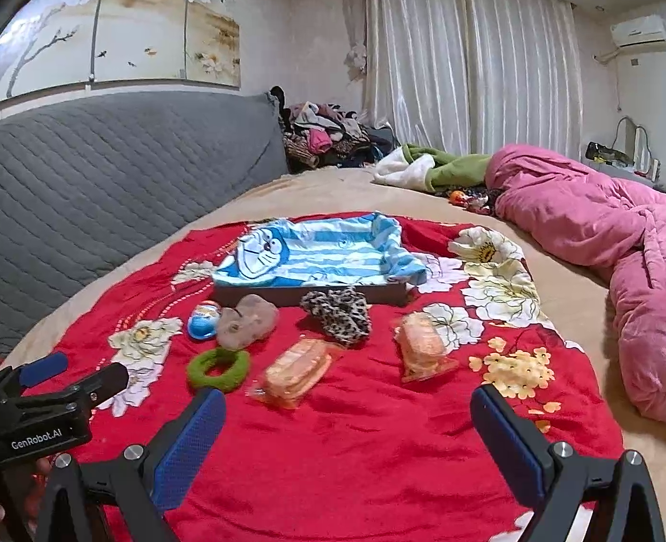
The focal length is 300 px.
range to point (x=171, y=303) (cm): 46
distance from camera to point (x=125, y=235) (cm): 75
red blanket visible: yes
